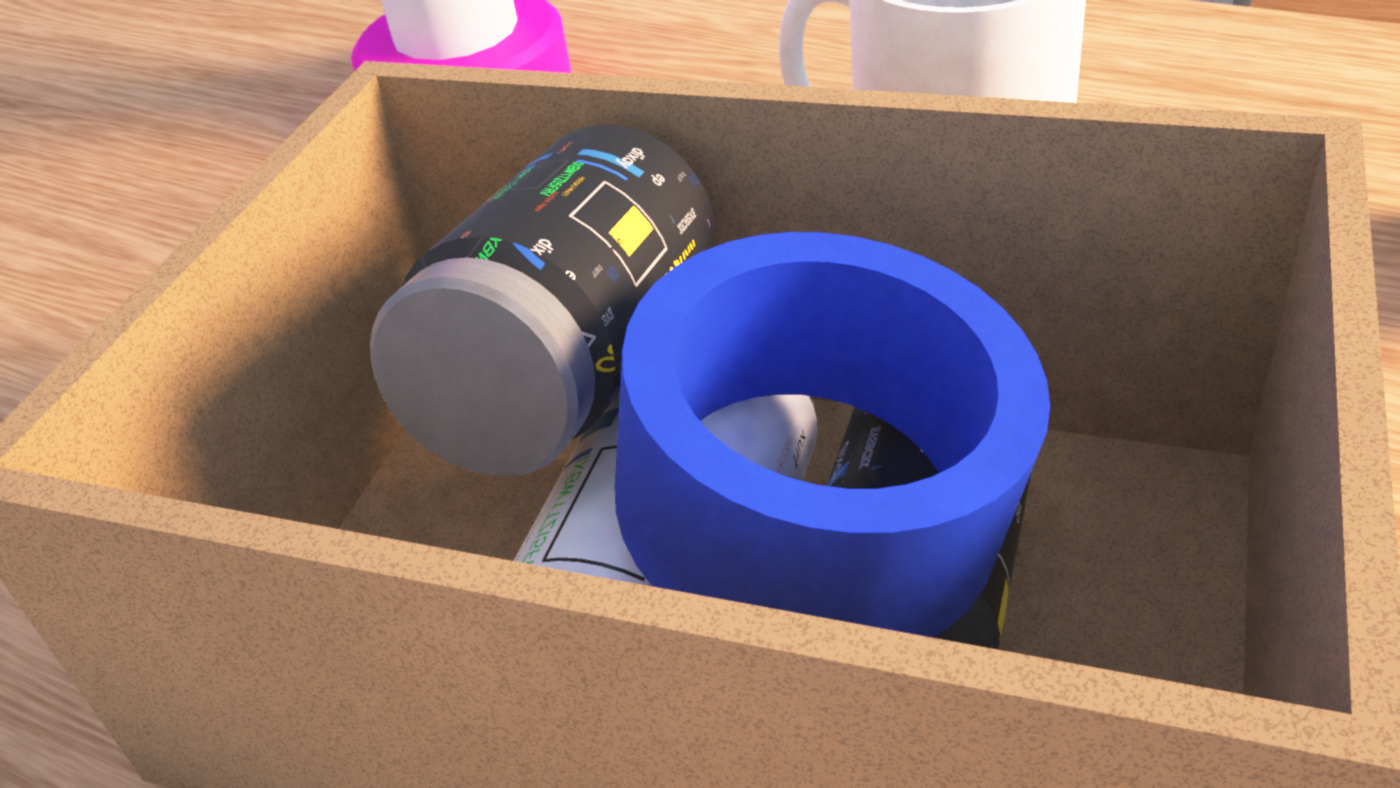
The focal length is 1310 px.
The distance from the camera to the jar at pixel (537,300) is 31.4 cm.
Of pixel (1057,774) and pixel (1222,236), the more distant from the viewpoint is pixel (1222,236).
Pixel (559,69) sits 63.6 cm from the camera.
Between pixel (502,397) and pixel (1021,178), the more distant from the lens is pixel (1021,178).
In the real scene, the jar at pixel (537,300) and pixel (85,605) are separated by 12.9 cm, point to point.
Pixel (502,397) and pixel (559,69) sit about 35.1 cm from each other.
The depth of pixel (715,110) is 39.1 cm.
